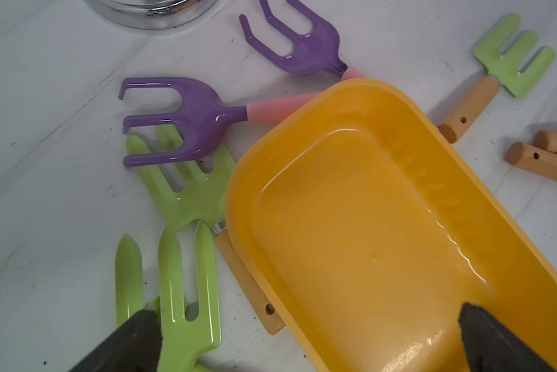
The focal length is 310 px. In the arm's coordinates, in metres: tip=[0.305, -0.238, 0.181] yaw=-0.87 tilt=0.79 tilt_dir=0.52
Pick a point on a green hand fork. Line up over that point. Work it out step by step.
Green hand fork: pixel (199, 202)
Spot straight below the gripper: (271, 284)
Gap right in the image ≈ -0.055 m
Gap up in the image ≈ 0.053 m
Image right, in the arm's axes = (cos(yaw), sin(yaw)) = (cos(-0.87), sin(-0.87)) = (0.645, -0.764)
Image up, in the arm's axes = (-sin(yaw), cos(yaw)) = (0.764, 0.645)
Move = gap right · image right + gap up · image up = -0.055 · (0.645, -0.764) + 0.053 · (0.764, 0.645) = (0.005, 0.076) m
Target = tip + move = (0.305, -0.238) + (0.005, 0.076) = (0.310, -0.162) m
Distance to move = √(0.005² + 0.076²) = 0.076 m
Lined up before the move (within 0.02 m)? 0.076 ≥ 0.02, so no
